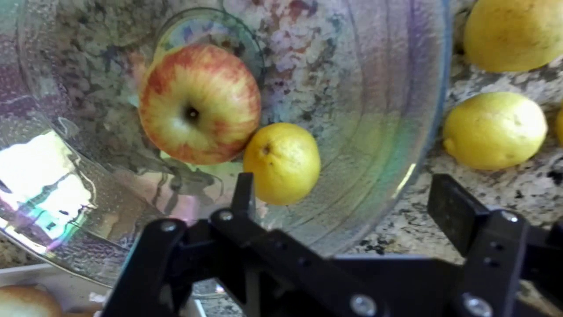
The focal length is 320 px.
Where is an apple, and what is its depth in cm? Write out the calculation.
Location: (200, 108)
Edges: (139, 104), (260, 104)
Size in the image = 260 - 139 = 121 px
Actual size: about 7.7 cm
Depth = focal length * actual size / size in the image = 320 * 7.7 / 121 = 20.4 cm
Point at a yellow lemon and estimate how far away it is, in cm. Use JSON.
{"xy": [513, 41], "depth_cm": 19.6}
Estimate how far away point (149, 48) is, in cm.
25.4
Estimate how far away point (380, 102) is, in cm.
20.7
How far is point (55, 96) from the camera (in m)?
0.27
